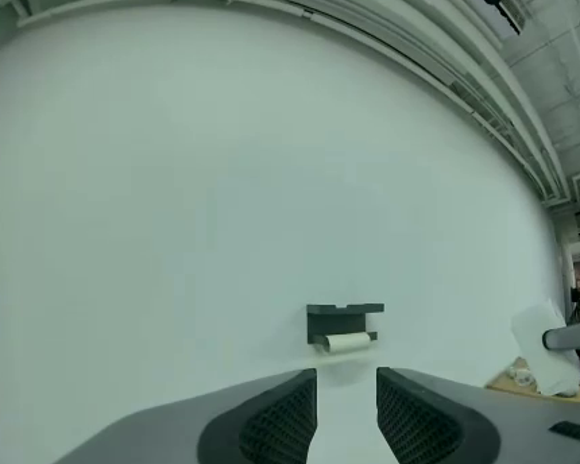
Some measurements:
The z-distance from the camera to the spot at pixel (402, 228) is 66 centimetres.
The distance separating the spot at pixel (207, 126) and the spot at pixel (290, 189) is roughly 32 centimetres.
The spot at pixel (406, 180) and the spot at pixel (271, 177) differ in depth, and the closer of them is the spot at pixel (271, 177).
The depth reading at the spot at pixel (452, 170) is 89 centimetres.
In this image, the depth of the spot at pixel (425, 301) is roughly 59 centimetres.
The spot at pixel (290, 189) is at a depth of 60 centimetres.
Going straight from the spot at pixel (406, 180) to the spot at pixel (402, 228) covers 23 centimetres.
